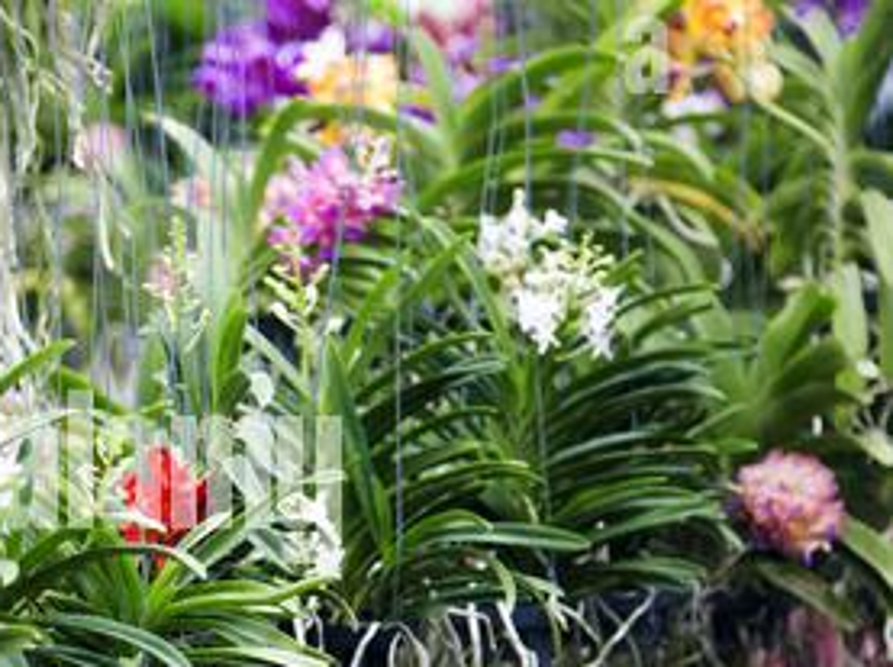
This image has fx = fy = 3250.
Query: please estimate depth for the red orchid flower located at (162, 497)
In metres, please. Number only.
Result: 1.58
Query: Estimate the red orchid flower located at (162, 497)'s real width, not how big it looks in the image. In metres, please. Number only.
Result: 0.04
